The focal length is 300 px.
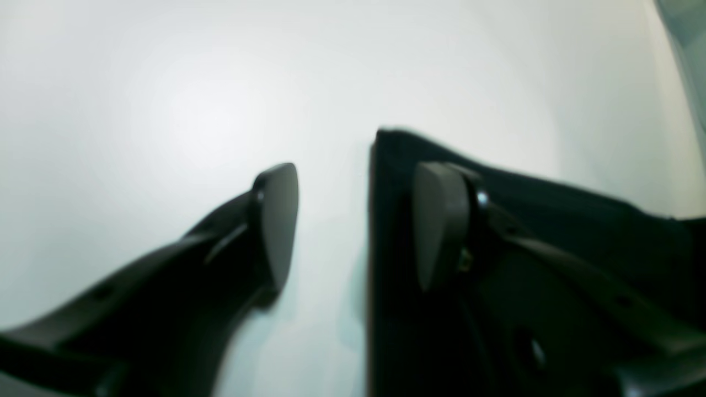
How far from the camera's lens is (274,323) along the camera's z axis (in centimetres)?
11.0
